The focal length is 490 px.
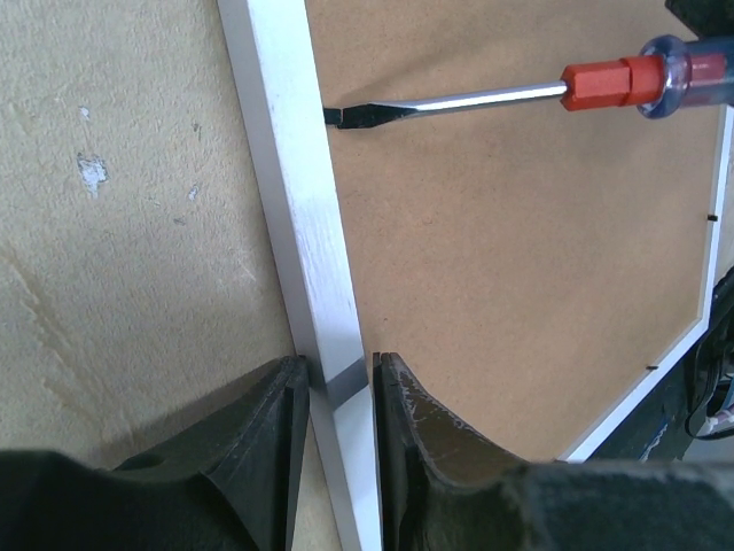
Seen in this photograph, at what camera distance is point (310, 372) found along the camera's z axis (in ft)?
0.486

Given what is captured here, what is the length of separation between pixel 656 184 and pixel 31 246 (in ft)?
0.976

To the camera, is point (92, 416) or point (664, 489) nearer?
point (664, 489)

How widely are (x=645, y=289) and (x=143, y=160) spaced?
292 millimetres

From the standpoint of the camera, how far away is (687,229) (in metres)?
0.325

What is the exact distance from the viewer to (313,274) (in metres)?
0.135

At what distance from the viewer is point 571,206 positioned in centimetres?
22.4

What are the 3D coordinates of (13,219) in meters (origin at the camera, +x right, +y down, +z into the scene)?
(-0.072, -0.011, 0.099)

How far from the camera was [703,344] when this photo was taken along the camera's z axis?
38.4 centimetres

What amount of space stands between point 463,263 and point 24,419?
0.139 meters

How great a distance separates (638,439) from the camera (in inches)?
13.61

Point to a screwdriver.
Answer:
(515, 98)

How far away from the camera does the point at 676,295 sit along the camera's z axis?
0.336 metres

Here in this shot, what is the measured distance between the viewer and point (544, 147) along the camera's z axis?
0.201 meters

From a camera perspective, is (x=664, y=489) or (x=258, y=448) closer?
(x=664, y=489)

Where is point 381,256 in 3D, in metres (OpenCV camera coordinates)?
(0.004, -0.006, 0.156)

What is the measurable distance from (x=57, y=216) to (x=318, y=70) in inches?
2.83

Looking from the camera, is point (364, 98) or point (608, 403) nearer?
point (364, 98)
